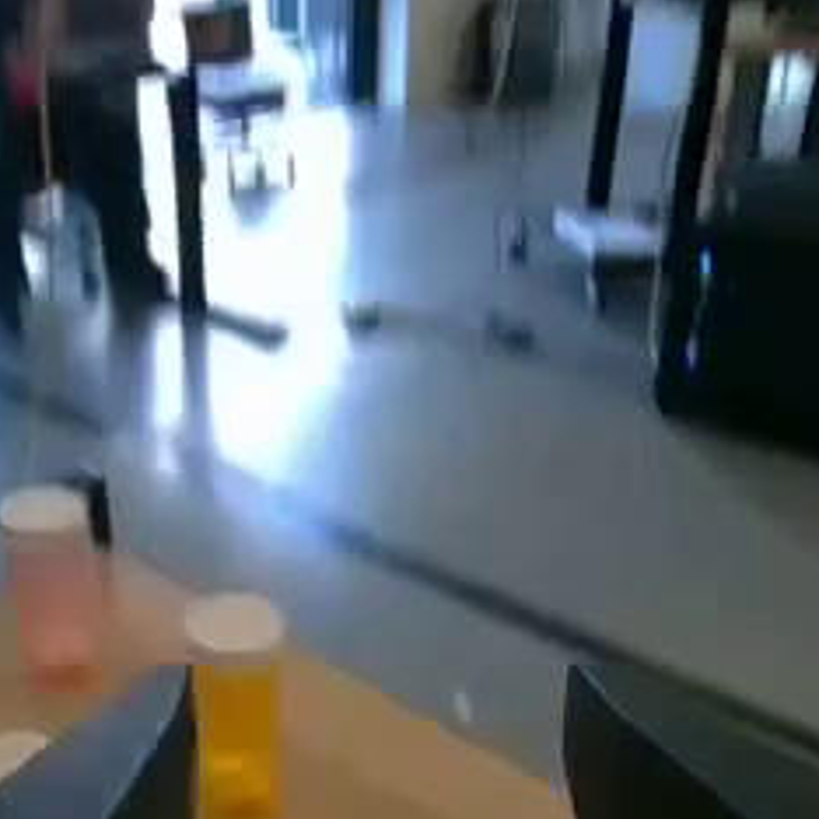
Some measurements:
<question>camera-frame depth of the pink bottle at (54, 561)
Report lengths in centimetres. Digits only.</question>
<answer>34.7</answer>
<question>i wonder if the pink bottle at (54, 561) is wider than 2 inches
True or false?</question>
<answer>false</answer>
